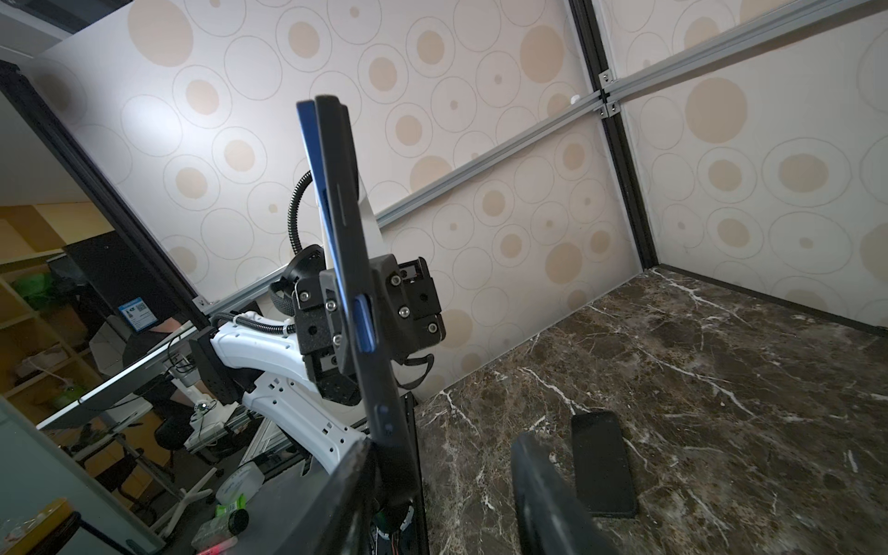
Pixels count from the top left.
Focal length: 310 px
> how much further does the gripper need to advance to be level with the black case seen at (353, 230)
0.029 metres.
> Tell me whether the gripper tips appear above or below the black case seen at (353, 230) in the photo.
Below.
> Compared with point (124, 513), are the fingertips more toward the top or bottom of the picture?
Top.
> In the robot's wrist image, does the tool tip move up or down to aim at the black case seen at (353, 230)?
Up.
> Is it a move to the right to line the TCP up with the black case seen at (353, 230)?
Nope.
